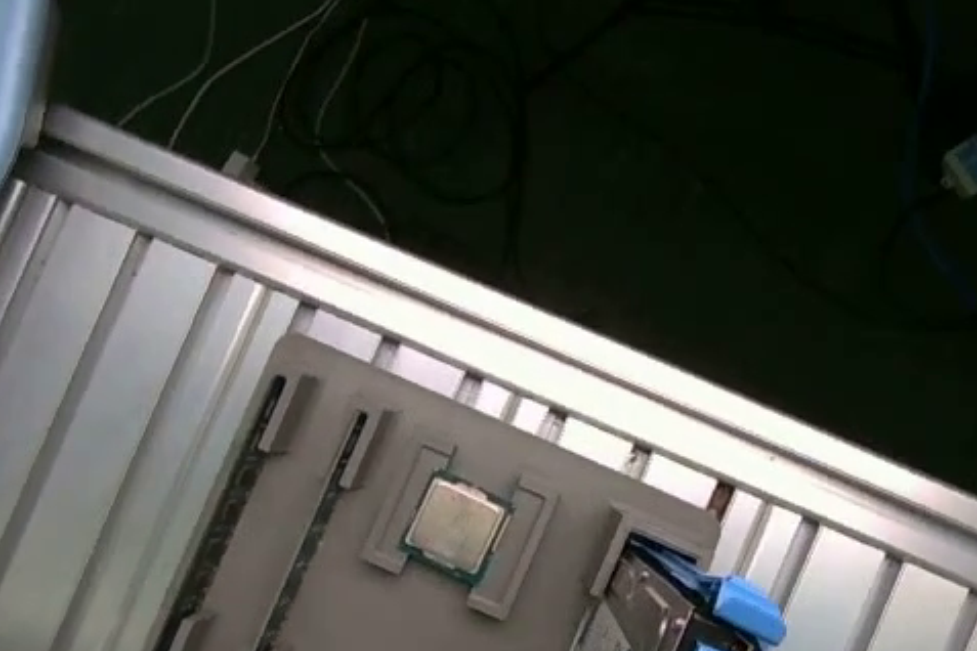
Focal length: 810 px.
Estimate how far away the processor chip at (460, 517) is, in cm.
33.0
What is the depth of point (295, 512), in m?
0.346
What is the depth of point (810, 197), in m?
1.193
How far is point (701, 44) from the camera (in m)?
1.196
